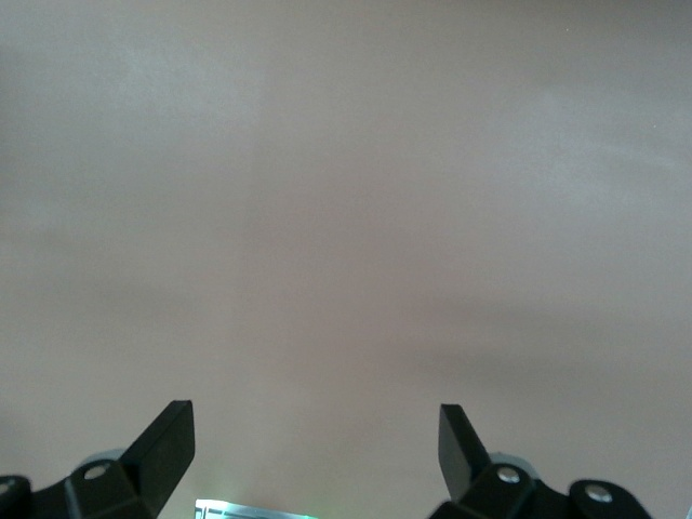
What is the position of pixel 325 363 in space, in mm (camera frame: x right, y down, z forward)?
(-33, 149, 606)

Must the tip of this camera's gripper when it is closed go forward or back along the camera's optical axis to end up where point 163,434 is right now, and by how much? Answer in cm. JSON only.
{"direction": "back", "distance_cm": 3.7}

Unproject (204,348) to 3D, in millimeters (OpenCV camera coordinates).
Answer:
(-208, 127, 603)

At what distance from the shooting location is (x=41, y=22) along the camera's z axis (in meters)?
0.520

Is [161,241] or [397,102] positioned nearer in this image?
[397,102]

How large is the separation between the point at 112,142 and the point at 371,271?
38.4 cm

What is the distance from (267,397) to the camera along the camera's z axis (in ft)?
2.026

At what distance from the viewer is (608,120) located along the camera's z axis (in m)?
0.536

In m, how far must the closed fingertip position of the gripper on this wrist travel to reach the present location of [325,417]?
0.492

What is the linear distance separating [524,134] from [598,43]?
0.453ft

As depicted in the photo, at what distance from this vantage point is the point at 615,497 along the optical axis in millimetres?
94

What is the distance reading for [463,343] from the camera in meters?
0.597

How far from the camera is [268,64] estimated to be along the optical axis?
527 mm

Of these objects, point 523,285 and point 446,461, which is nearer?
point 446,461

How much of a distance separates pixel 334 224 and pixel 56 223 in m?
0.382

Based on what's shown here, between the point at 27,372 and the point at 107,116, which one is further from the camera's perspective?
the point at 27,372

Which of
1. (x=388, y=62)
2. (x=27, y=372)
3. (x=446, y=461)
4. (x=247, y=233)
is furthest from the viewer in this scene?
(x=27, y=372)

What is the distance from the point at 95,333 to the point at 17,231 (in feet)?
0.570

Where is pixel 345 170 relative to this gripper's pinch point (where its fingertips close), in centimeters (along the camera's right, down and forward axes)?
(0.6, -17.9, 38.8)

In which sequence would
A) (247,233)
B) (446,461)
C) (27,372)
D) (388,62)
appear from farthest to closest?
1. (27,372)
2. (247,233)
3. (388,62)
4. (446,461)

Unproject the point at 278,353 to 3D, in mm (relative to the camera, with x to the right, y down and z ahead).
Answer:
(-101, 132, 604)

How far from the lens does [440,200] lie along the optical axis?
558mm

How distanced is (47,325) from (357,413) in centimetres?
46.9

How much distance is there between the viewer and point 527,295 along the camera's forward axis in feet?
1.911

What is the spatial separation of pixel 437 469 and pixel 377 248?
35.7cm

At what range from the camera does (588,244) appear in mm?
568

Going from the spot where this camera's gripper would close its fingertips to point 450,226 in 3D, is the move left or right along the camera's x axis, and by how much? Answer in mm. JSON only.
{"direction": "right", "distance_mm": 148}
